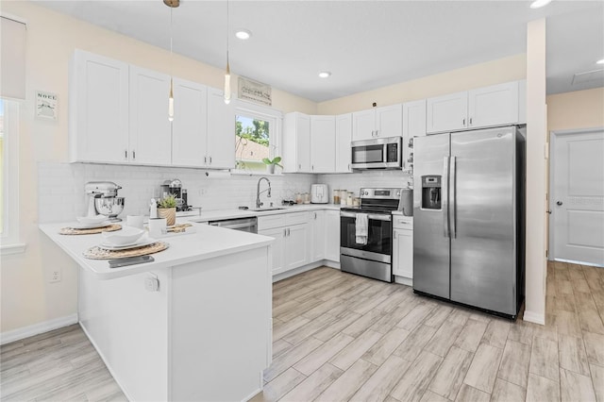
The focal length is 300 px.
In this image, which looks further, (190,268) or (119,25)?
(119,25)

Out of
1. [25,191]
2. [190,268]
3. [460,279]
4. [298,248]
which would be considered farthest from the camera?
[298,248]

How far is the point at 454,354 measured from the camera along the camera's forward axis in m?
2.21

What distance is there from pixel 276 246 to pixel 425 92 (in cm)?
292

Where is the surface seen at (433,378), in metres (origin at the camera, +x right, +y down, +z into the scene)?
(0.85, 1.15, 1.93)

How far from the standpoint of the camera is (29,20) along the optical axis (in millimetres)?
2449

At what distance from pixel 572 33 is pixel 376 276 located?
130 inches

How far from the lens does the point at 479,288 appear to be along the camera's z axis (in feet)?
9.49

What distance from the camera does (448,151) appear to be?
10.0 ft

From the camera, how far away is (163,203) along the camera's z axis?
7.09 ft

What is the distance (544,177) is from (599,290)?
82.2 inches

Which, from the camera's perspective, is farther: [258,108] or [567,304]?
[258,108]

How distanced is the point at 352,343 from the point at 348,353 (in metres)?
0.14

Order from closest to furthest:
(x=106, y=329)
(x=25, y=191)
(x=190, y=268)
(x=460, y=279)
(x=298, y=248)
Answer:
(x=190, y=268)
(x=106, y=329)
(x=25, y=191)
(x=460, y=279)
(x=298, y=248)

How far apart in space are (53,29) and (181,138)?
132 centimetres

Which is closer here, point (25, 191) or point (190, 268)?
point (190, 268)

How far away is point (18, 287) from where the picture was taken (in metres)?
2.47

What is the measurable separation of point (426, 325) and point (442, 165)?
1579 millimetres

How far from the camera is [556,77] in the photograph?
13.5ft

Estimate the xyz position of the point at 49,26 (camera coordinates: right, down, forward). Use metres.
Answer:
(-2.15, -1.48, 2.55)

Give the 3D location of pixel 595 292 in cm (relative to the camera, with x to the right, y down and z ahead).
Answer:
(346, 108, 353)

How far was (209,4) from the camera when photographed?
2.47m

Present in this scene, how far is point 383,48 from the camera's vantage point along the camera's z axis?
3275 millimetres
